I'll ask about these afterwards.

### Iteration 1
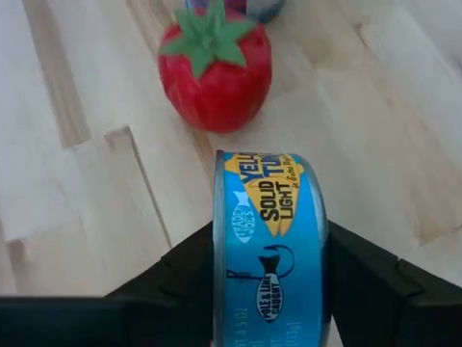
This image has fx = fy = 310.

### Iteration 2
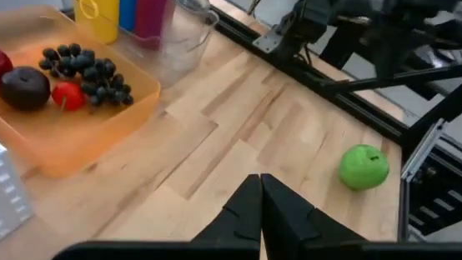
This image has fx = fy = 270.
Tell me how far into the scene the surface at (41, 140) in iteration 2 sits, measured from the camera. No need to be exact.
approximately 0.36m
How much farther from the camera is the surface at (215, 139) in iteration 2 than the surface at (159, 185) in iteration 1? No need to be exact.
0.27m
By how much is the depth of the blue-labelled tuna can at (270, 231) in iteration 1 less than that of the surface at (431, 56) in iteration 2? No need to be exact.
0.80m
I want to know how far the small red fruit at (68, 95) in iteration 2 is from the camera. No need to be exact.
approximately 0.39m
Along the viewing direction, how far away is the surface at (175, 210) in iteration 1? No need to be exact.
approximately 0.19m
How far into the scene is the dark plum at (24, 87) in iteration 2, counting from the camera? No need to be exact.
approximately 0.35m
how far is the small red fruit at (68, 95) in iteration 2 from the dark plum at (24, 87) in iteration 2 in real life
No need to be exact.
approximately 0.05m
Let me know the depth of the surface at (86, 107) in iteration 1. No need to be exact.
approximately 0.21m
